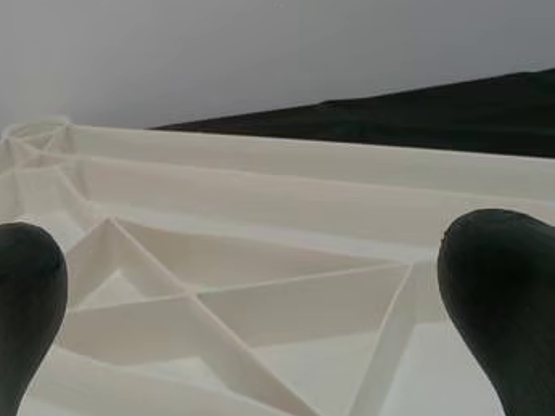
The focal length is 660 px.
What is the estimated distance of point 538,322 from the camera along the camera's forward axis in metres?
0.083

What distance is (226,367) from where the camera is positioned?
254 millimetres

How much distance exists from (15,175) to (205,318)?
0.750ft

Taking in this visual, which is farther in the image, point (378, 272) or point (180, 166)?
point (180, 166)

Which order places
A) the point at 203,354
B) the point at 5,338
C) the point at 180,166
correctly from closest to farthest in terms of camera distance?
the point at 5,338 < the point at 203,354 < the point at 180,166

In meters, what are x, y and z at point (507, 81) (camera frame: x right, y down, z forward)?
(0.200, -0.112, 0.603)

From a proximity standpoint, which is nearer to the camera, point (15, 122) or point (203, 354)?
point (203, 354)

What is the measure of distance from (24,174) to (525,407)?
1.303 feet

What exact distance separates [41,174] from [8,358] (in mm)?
372

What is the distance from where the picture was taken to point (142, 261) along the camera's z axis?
315 millimetres

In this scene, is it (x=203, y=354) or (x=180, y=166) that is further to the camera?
(x=180, y=166)

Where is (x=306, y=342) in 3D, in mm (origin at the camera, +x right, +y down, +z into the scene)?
(11, 56, 274)

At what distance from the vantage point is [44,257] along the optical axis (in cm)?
9.0

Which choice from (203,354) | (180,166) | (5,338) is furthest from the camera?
(180,166)

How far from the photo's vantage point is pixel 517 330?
88 mm

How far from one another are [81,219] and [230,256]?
13.0cm

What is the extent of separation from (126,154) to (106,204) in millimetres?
55

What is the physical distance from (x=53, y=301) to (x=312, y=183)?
0.298 meters

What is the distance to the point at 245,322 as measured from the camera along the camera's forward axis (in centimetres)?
27.3

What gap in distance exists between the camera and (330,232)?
14.26 inches

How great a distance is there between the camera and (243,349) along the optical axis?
250 millimetres

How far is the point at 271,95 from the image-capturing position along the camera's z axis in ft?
1.865

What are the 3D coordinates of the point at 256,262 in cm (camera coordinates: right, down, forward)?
(-1.0, 2.5, 29.9)
